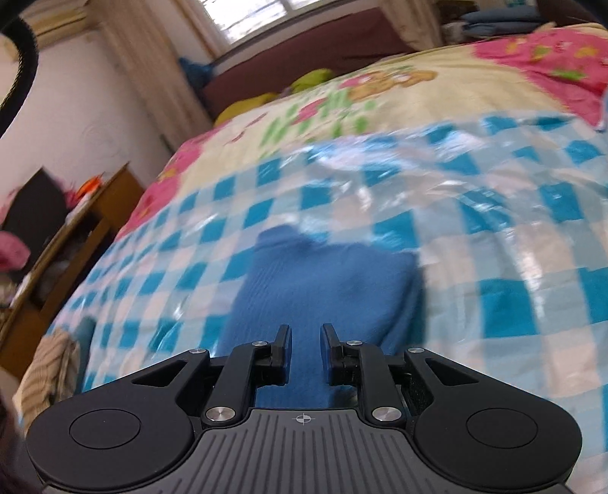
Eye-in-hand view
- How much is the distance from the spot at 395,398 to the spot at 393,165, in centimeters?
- 35.2 centimeters.
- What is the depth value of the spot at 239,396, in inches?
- 2.5 inches.
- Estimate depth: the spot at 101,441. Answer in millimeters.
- 38 millimeters.
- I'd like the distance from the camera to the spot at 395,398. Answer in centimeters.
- 6.2 centimeters.
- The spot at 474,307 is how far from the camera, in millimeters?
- 208 millimeters.
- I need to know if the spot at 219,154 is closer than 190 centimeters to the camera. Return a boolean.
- True
